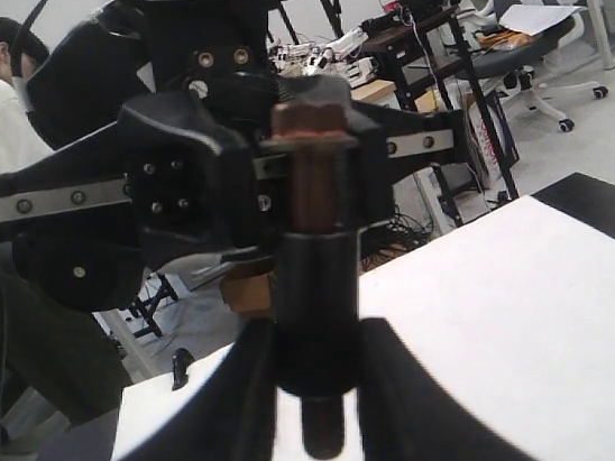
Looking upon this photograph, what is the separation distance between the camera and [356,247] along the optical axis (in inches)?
4.23

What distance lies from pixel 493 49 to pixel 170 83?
2.906 meters

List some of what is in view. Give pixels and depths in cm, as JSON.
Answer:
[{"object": "black sleeve", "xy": [314, 302], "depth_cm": 10.6}, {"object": "rusty bolt", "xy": [312, 178], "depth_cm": 10.2}]

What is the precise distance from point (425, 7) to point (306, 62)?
1.498 feet

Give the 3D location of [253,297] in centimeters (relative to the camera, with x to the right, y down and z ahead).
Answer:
(-21.0, 25.9, 213.4)

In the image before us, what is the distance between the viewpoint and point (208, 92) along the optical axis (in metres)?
0.183

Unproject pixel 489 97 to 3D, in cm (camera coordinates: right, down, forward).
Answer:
(82.8, -60.6, 246.8)

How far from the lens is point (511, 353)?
1.612 ft

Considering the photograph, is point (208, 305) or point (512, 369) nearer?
point (512, 369)

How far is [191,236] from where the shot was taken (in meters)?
0.131

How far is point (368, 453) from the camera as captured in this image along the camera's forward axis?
0.344ft

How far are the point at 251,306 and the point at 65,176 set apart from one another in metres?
2.007

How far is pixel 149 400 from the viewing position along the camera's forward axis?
70.3 centimetres

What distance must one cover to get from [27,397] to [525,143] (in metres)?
2.600

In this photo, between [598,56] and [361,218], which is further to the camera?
[598,56]

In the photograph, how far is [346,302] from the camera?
0.108 meters

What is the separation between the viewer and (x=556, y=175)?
227.7cm

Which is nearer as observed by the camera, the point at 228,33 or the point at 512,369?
the point at 228,33
